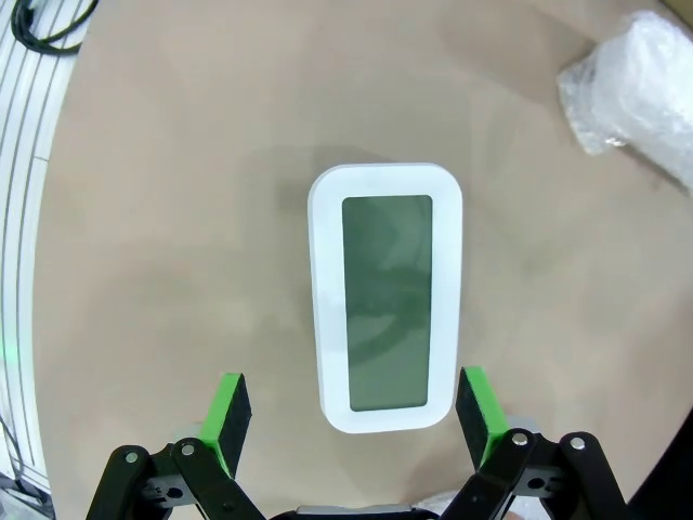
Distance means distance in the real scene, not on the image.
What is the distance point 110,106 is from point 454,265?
216 millimetres

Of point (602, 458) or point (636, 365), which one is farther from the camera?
point (636, 365)

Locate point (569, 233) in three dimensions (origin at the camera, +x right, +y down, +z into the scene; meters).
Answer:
(0.141, -0.023, 0.224)

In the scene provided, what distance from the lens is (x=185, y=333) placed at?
9.09 inches

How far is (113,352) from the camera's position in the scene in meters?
0.233

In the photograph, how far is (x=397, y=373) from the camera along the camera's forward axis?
0.192 m

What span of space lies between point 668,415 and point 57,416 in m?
0.550

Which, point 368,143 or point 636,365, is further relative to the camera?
point 636,365

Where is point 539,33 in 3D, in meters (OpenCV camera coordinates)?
(0.119, -0.145, 0.193)

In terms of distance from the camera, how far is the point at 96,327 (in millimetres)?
229

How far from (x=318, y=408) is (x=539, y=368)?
0.154 metres

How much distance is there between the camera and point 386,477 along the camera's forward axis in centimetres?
26.4

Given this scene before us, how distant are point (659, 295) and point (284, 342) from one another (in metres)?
0.283

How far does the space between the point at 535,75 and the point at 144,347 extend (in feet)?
0.983

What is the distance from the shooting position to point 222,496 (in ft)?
0.248

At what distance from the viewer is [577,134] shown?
20.2 cm

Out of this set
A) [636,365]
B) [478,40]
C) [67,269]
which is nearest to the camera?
[478,40]

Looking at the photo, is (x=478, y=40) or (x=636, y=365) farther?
(x=636, y=365)

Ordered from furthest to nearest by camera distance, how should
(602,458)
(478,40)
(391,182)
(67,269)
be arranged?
1. (67,269)
2. (478,40)
3. (391,182)
4. (602,458)

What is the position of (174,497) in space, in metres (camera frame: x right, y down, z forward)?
(-0.047, 0.063, 0.089)

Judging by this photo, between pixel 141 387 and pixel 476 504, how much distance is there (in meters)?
0.241

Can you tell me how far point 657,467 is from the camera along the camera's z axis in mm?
293

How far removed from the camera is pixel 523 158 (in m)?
0.212
